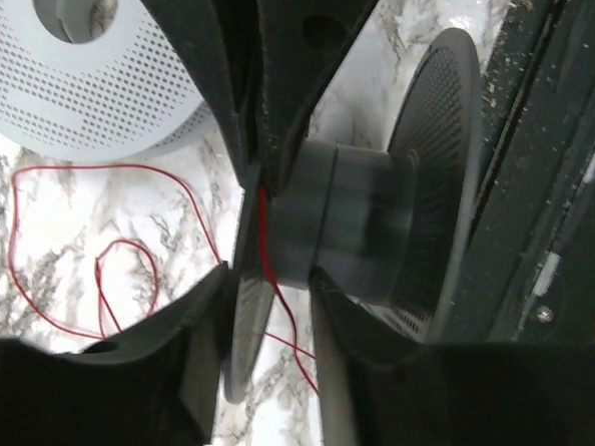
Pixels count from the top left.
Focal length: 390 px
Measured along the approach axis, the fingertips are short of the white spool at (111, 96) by 13.7 centimetres.
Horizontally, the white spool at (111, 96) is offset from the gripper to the left.
